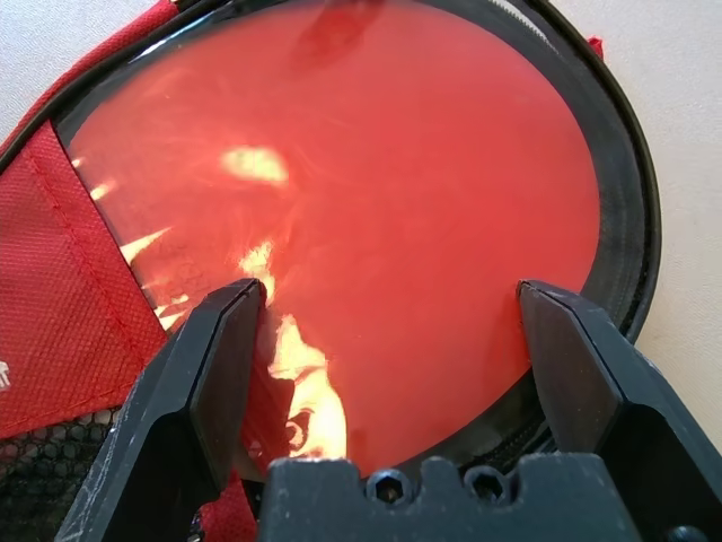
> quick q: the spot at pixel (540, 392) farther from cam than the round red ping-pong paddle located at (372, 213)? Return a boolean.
False
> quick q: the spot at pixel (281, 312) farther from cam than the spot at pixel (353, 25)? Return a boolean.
False
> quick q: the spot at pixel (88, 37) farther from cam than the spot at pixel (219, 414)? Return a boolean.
True
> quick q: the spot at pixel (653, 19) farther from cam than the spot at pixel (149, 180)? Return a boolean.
True
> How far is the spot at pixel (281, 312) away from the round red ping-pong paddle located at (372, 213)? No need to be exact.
4 cm.
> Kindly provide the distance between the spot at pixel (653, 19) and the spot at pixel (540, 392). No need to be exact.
16 cm.
